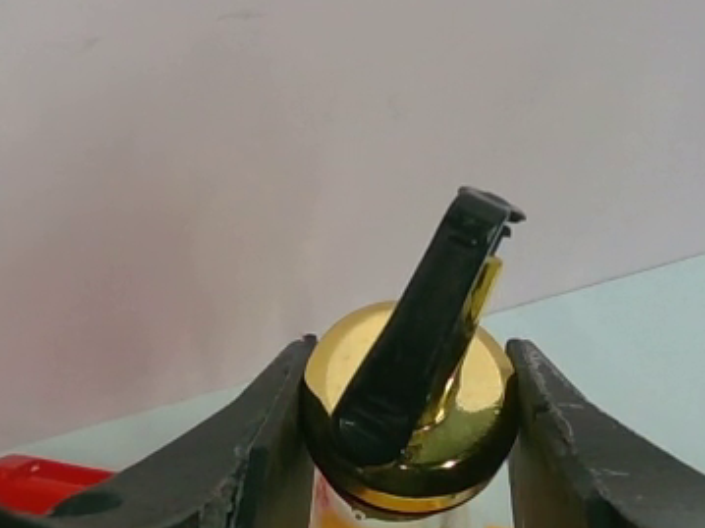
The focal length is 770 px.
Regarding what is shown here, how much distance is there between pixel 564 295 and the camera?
1.556 feet

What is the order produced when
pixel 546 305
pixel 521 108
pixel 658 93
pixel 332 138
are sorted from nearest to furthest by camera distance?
pixel 332 138
pixel 521 108
pixel 658 93
pixel 546 305

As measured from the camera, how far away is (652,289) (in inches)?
18.92

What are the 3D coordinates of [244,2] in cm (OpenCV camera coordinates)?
(-3.6, -8.8, 26.2)

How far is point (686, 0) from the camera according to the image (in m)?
0.33

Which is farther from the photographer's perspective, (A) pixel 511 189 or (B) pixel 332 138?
(A) pixel 511 189

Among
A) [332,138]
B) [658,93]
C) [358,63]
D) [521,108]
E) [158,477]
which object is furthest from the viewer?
[658,93]

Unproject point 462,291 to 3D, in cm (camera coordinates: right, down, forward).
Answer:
(1.7, 0.4, 11.8)

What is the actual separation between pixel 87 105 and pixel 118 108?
1.0 cm

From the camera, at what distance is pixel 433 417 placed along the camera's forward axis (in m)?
0.12

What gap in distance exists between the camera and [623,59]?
0.34 m

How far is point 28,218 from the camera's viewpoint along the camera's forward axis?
29.8 cm

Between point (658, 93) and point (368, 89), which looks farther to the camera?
point (658, 93)

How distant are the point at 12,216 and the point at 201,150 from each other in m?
0.07

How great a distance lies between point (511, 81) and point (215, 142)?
12.8 cm

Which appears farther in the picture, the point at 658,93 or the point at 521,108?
the point at 658,93

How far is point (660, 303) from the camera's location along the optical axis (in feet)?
1.55

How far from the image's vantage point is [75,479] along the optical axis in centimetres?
34.7

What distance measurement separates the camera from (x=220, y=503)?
78 mm

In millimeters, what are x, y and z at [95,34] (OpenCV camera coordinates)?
(-82, -74, 253)

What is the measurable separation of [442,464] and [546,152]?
0.28 meters

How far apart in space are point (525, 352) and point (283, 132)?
19.6cm

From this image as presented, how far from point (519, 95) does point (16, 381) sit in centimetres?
26.2
